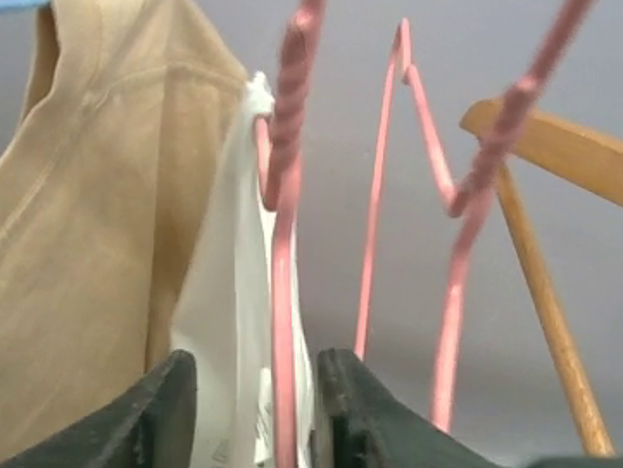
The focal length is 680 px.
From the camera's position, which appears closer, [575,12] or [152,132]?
[152,132]

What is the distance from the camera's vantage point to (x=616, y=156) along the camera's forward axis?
0.234 m

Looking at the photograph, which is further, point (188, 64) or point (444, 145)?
point (444, 145)

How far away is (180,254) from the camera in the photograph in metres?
0.380

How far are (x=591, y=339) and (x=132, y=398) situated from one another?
20.41 inches

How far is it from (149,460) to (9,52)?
17.70 inches

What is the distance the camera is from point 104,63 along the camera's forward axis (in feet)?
0.913

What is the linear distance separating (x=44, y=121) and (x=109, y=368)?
0.494 ft

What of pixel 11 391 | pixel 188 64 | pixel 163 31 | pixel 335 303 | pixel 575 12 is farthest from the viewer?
pixel 335 303

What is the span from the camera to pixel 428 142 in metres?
0.471

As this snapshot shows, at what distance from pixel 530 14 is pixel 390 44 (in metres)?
0.084

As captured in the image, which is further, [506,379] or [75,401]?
[506,379]

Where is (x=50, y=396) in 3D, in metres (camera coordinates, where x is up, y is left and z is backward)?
(-0.079, 0.127, -0.321)

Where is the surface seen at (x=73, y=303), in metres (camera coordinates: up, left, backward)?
(-0.032, 0.109, -0.306)

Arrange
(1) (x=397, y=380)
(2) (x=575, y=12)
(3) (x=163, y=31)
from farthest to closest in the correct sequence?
(1) (x=397, y=380) → (2) (x=575, y=12) → (3) (x=163, y=31)

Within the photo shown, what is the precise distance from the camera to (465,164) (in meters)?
0.478

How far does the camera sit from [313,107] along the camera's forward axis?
0.470 meters

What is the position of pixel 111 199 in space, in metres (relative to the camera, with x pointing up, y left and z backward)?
(0.016, 0.093, -0.313)

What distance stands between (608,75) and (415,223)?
0.531ft

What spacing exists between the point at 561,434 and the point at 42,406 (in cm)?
48.6

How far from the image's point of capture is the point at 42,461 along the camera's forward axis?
8.0 centimetres

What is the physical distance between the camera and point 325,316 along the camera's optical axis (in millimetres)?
580

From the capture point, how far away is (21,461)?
0.080 metres
